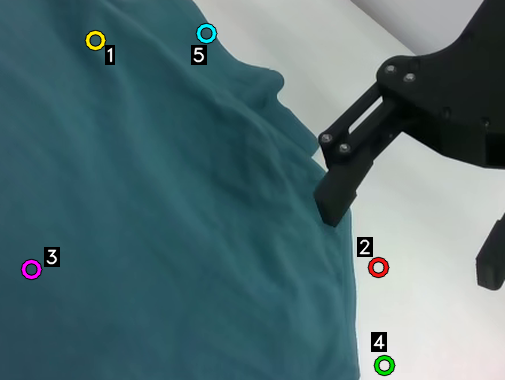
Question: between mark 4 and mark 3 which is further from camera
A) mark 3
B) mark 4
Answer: B) mark 4

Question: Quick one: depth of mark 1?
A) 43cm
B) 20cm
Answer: A) 43cm

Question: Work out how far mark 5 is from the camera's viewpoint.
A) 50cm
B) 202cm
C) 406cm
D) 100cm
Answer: A) 50cm

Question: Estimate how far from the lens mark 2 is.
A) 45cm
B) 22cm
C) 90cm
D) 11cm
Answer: A) 45cm

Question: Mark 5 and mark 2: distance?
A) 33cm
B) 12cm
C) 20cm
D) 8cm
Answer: C) 20cm

